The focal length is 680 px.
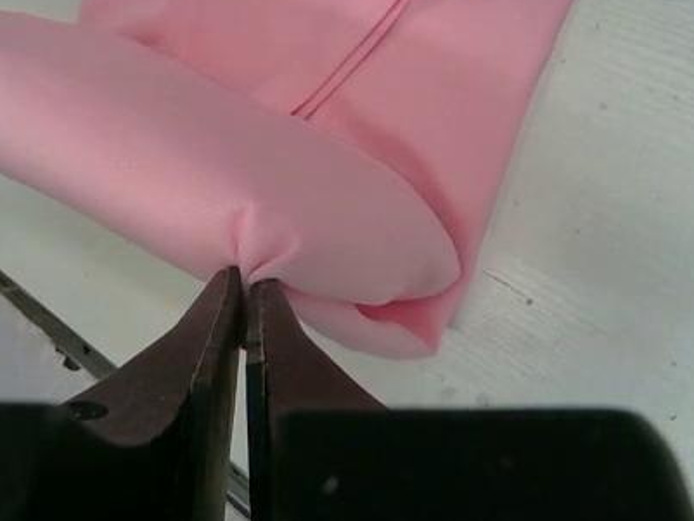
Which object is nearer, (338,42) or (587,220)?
(587,220)

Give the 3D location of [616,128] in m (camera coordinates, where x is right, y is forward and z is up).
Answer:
(0.104, 0.271, 0.051)

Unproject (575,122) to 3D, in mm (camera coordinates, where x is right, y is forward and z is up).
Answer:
(90, 276, 55)

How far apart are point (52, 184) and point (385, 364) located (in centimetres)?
19.6

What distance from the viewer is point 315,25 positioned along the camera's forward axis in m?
0.31

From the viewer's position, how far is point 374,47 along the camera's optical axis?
0.30 metres

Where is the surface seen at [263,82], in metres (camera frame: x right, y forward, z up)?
(-0.041, 0.325, 0.087)

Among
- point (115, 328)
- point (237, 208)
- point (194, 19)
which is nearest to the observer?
point (237, 208)

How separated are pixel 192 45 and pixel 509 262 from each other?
19.0 centimetres

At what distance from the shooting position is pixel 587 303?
284 mm

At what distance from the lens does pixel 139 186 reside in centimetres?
15.2

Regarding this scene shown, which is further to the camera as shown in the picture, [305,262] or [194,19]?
[194,19]

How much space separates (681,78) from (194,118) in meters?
0.19

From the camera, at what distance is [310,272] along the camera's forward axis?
6.13 inches

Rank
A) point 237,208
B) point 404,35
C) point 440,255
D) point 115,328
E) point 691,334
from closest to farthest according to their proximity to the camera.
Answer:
1. point 237,208
2. point 440,255
3. point 691,334
4. point 404,35
5. point 115,328

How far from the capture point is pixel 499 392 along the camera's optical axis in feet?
0.99

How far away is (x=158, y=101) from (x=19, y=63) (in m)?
0.04

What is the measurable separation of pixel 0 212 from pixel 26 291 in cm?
5.4

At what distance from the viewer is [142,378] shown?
0.09 metres

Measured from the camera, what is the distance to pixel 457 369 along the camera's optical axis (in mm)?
308

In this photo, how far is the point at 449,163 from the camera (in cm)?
29.8

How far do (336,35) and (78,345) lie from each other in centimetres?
23.8

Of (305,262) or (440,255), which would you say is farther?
(440,255)
